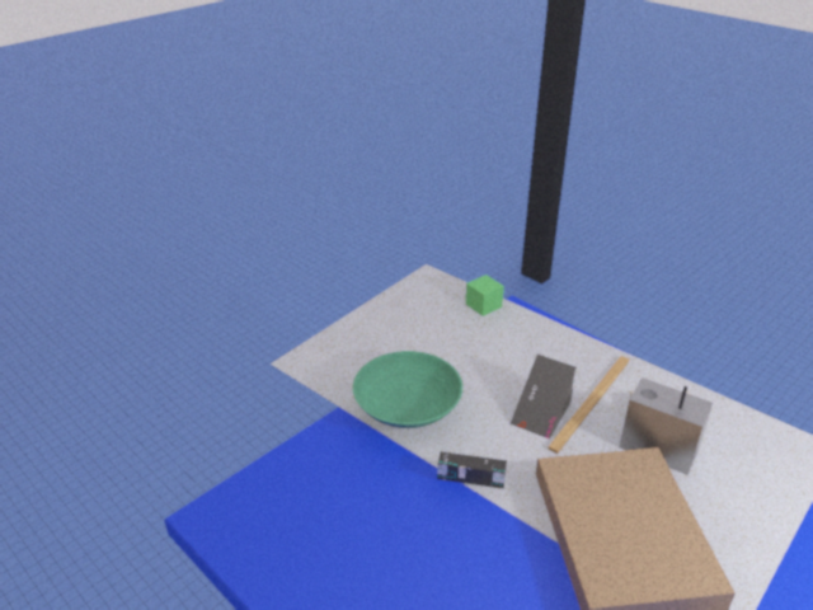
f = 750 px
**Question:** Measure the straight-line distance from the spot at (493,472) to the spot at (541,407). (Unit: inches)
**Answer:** 5.1

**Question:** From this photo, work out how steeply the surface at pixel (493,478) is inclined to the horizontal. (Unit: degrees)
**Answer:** 89

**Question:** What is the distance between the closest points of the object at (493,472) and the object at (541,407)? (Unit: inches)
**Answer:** 3.1

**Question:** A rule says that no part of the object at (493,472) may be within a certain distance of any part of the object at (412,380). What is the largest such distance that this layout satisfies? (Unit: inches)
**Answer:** 1.6

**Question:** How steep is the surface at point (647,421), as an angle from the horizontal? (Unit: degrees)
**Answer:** 90

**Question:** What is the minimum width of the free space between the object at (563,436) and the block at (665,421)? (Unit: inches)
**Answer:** 2.0

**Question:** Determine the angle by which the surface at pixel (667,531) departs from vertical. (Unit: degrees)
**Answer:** 90

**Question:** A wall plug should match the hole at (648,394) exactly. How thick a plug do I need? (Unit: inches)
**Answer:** 0.7

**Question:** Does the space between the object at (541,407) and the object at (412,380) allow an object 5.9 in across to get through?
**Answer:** No

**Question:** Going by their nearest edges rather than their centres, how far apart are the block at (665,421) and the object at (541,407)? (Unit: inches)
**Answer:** 3.0

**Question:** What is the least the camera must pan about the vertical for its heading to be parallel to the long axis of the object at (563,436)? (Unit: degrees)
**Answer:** 37

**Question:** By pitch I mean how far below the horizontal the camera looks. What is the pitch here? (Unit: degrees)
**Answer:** 35

